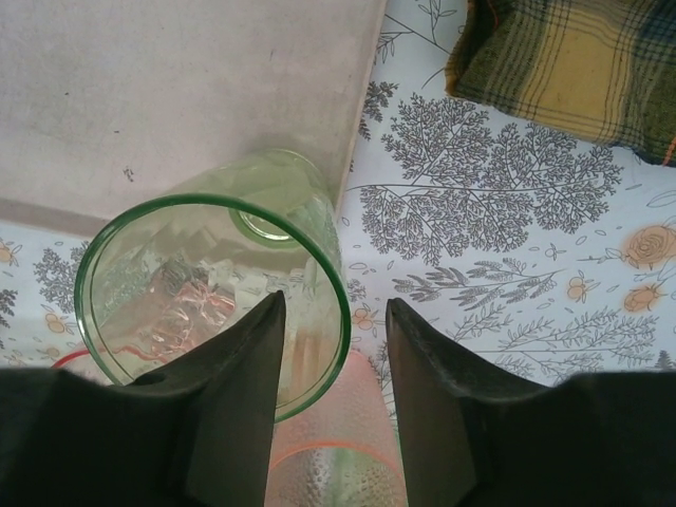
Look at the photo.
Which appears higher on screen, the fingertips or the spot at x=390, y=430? the fingertips
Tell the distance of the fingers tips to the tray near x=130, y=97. 17.6 centimetres
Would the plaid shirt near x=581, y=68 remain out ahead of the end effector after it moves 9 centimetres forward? yes
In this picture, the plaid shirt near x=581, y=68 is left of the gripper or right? right
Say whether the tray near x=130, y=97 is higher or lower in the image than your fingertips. higher
